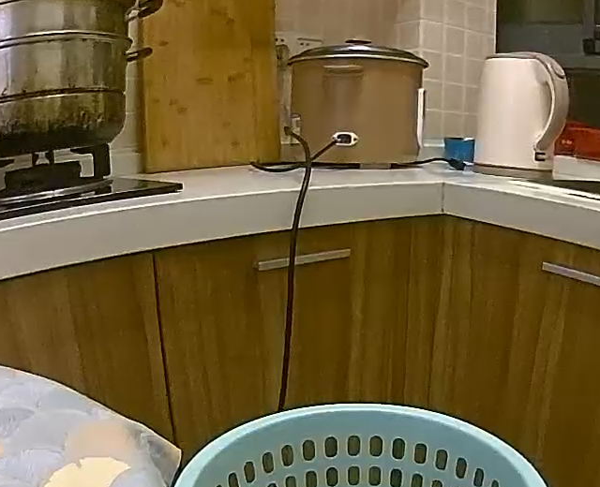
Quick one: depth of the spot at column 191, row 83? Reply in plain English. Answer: The range from the camera to the spot at column 191, row 83 is 117.8 centimeters.
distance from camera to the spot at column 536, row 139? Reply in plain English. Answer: Relative to the camera, the spot at column 536, row 139 sits at a depth of 99.4 centimeters.
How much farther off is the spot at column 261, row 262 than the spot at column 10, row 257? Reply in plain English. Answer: Relative to the camera, the spot at column 261, row 262 is deeper than the spot at column 10, row 257 by 18.1 centimeters.
